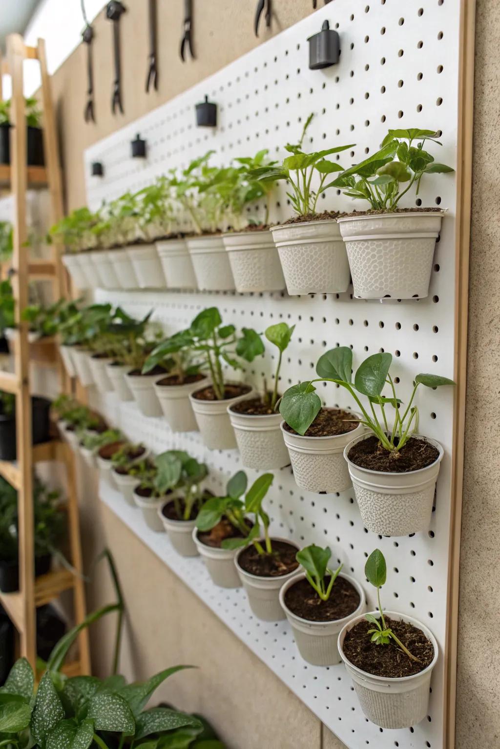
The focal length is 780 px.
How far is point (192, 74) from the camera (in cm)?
107.0
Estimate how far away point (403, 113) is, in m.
0.707
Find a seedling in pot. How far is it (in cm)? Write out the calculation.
Location: (378, 582)
Edge pixels: (372, 552), (412, 660)
Span in the image = √((412 - 372)² + (660 - 552)²) = 115 px
Physical span ≈ 10.6 cm
Depth = focal length · physical span / span in the image = 780 · 10.6 / 115 = 71.9 cm
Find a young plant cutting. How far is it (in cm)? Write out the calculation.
Location: (382, 451)
Edge pixels: (330, 350), (424, 529)
Span in the image = √((424 - 330)² + (529 - 350)²) = 202 px
Physical span ≈ 17.7 cm
Depth = focal length · physical span / span in the image = 780 · 17.7 / 202 = 68.3 cm
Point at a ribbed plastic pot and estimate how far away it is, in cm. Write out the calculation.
Location: (392, 690)
Edge pixels: (371, 613), (406, 726)
Span in the image = √((406 - 371)² + (726 - 613)²) = 118 px
Physical span ≈ 10.7 cm
Depth = focal length · physical span / span in the image = 780 · 10.7 / 118 = 70.7 cm
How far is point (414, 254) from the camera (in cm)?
65.2
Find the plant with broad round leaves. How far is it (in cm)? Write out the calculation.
Location: (365, 385)
Edge pixels: (288, 389), (453, 384)
Span in the image = √((453 - 288)² + (389 - 384)²) = 165 px
Physical span ≈ 14.8 cm
Depth = focal length · physical span / span in the image = 780 · 14.8 / 165 = 70.0 cm
